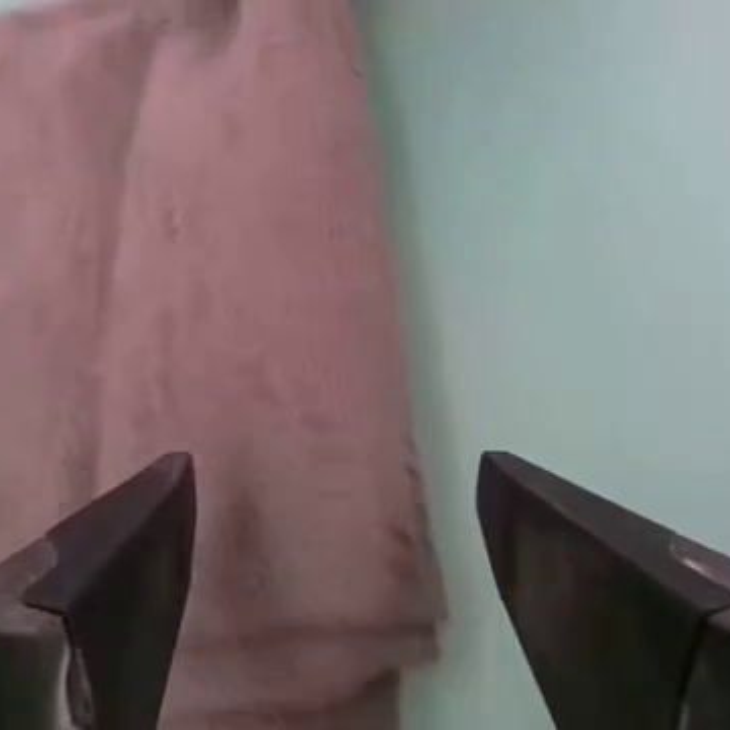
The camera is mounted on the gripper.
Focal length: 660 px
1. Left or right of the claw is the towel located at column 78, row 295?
Left.
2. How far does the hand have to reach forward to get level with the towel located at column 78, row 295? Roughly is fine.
About 4 in.
